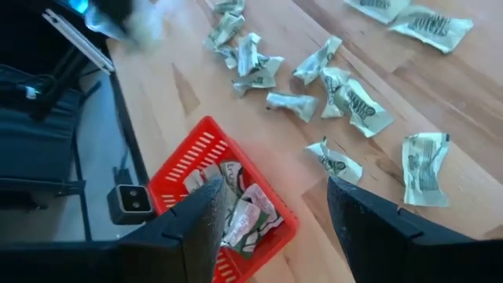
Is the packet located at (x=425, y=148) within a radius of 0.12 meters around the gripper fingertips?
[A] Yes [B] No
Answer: B
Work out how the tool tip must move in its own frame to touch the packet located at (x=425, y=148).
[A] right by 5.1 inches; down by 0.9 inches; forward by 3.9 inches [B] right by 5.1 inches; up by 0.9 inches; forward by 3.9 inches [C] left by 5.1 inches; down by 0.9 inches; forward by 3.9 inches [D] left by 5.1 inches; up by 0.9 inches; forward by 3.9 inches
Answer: A
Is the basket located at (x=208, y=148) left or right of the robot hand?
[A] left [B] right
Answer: A
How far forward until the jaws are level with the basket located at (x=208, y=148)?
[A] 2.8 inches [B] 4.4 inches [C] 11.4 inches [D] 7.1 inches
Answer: D
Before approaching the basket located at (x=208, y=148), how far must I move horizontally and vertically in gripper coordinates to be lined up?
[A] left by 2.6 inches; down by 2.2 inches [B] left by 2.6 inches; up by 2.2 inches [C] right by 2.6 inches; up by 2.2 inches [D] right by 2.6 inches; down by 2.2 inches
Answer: A
